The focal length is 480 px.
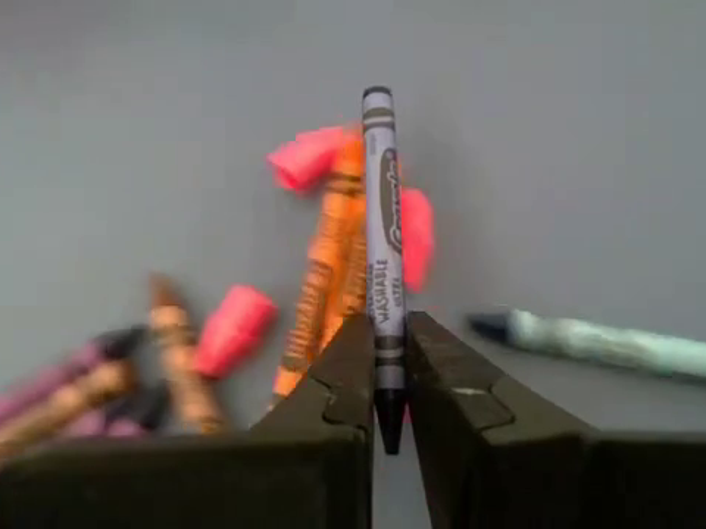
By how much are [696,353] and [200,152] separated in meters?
0.143

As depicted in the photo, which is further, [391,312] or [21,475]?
[391,312]

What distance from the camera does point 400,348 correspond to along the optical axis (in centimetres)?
10.1

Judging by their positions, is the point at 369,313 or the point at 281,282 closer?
the point at 369,313

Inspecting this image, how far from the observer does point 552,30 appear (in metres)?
0.145

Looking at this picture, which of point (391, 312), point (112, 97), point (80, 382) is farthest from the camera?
point (112, 97)

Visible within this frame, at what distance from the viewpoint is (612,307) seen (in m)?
0.118

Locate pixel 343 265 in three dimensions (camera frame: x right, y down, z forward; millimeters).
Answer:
(-3, 0, 125)

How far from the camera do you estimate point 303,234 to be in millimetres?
136

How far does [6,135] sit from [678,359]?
0.216 meters

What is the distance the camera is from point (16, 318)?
0.466 ft

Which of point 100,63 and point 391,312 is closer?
point 391,312

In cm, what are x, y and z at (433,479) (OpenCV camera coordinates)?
(1.3, 3.6, 8.1)

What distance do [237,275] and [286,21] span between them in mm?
91

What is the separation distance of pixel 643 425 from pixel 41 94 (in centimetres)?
21.4

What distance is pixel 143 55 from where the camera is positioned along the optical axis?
168mm

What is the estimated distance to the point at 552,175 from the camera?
0.429 ft

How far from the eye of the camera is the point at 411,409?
0.093 m

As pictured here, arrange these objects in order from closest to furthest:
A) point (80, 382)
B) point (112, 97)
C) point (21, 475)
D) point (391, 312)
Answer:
point (21, 475) → point (391, 312) → point (80, 382) → point (112, 97)

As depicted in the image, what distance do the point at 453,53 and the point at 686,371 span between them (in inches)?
4.19

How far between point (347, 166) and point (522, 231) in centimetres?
5.0

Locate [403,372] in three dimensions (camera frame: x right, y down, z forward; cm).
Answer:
(1.0, 2.2, 9.9)

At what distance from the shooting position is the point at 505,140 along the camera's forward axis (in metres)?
0.136
